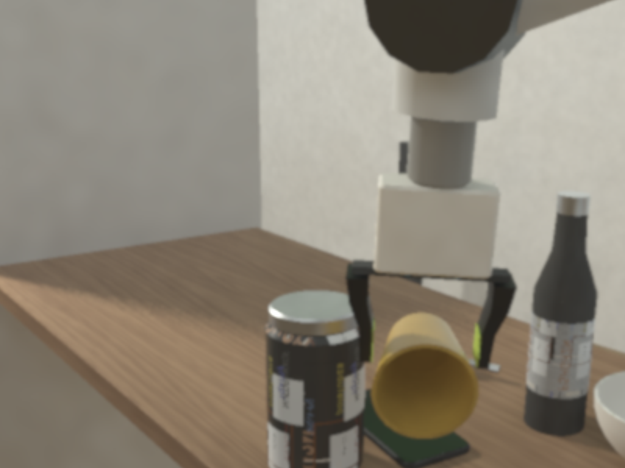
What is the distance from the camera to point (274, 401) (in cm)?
63.1

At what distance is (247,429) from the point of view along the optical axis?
2.416 ft

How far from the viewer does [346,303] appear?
0.637 m

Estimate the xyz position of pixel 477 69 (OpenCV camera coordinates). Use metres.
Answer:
(0.099, -0.099, 0.452)

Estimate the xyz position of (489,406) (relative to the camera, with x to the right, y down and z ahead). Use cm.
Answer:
(18.4, 17.9, 77.0)

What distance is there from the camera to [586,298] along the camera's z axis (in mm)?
674

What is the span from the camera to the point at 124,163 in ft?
4.534

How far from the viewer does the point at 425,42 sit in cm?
43.4

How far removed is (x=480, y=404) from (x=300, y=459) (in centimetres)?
23.6

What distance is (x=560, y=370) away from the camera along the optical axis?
0.689 metres

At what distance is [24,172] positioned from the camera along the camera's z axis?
4.237ft

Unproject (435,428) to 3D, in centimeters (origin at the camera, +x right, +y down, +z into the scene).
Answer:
(8.7, 13.8, 53.0)

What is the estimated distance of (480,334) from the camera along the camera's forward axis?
1.738ft
